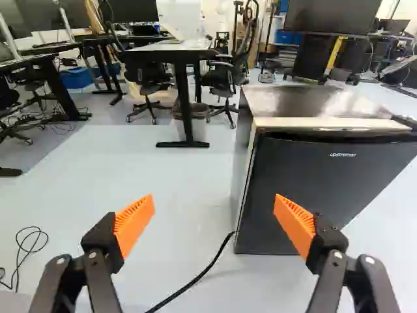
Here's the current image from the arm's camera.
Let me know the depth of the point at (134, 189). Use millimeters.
1245 mm
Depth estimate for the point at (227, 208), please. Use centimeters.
111.3 cm
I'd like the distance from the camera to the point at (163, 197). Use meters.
1.186 m
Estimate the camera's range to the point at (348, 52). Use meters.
3.261 m
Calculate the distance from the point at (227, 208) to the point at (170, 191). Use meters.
0.466 m
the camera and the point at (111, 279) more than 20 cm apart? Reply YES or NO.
NO
